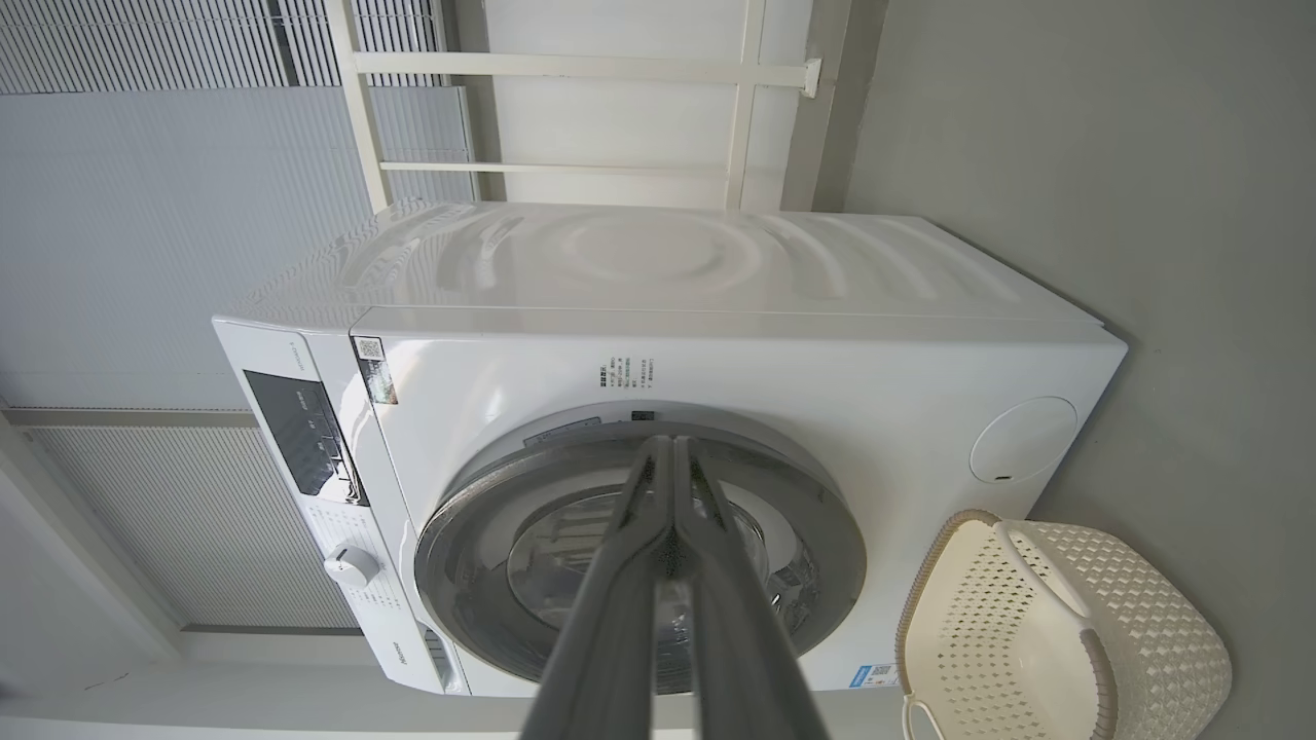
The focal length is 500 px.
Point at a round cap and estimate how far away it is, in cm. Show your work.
Location: (1022, 440)
Endpoints: (972, 469), (1075, 412)
Apparent span = sqrt((1075 - 972)^2 + (469 - 412)^2) = 118 px
True span ≈ 10.2 cm
Distance from the camera = focal length * true span / apparent span = 500 * 10.2 / 118 = 43.2 cm
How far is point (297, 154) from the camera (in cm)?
106.0
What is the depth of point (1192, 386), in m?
0.38
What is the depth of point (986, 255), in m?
0.58
